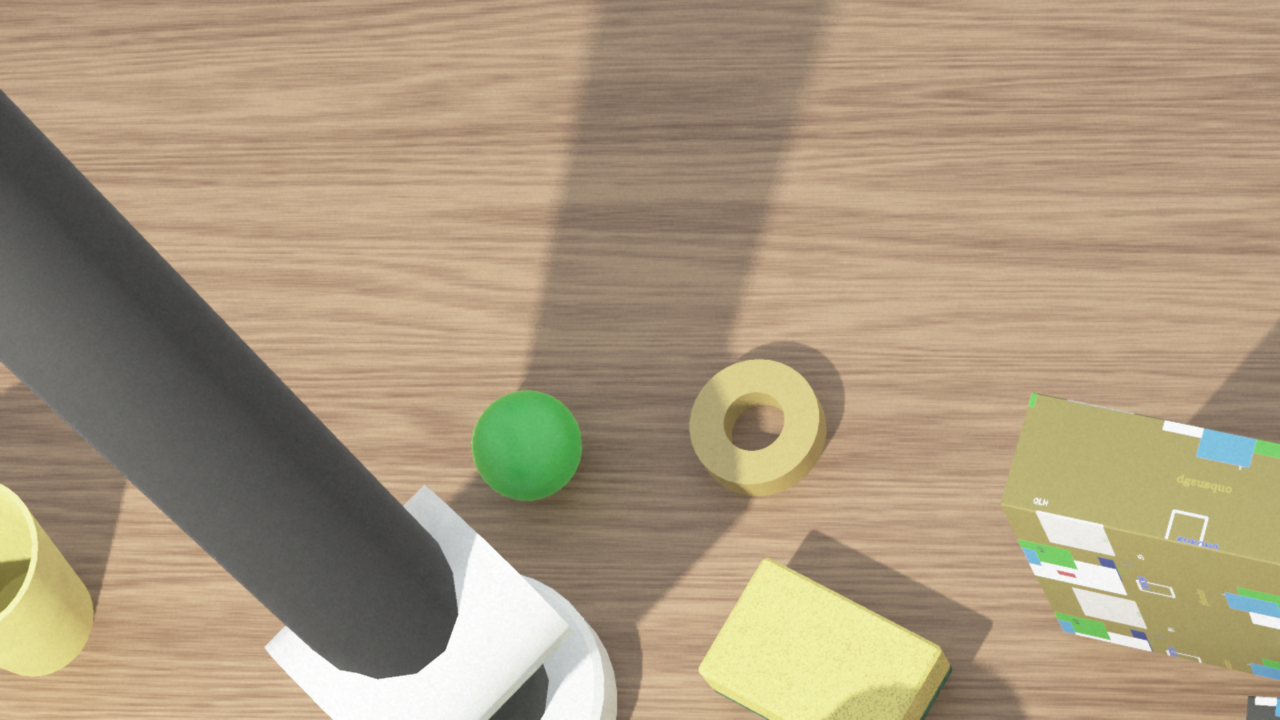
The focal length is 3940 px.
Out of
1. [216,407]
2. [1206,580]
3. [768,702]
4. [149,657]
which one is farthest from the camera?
[149,657]

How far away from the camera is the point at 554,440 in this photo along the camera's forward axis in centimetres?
200.6

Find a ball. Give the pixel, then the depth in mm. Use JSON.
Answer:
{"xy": [526, 445], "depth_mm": 2001}

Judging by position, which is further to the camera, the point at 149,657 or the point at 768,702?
the point at 149,657

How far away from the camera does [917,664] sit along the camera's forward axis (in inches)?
75.95

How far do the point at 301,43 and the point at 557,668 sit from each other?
415 mm

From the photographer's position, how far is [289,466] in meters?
1.707

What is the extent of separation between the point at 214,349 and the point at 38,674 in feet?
1.586

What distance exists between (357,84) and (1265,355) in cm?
52.5

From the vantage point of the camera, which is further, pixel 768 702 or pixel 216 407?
pixel 768 702

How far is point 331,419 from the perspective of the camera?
6.871 ft

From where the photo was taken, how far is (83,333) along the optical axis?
1578 mm

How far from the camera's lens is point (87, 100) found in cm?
220.1

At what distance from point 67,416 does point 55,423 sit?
50.8cm

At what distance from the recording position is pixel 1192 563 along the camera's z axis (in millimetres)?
1771

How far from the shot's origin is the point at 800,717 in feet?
6.346

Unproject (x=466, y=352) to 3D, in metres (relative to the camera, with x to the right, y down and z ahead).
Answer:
(-0.092, -0.004, 2.089)

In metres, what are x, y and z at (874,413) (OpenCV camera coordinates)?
(0.120, 0.027, 2.020)
